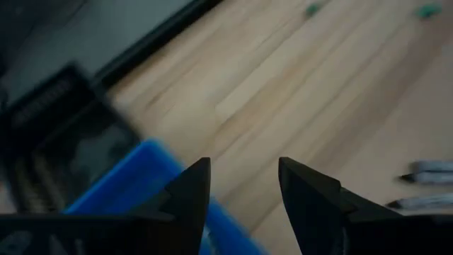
In a straight line, how far is the blue basket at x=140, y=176 from the fingertips? In m, please. Leave out the unit.
0.124

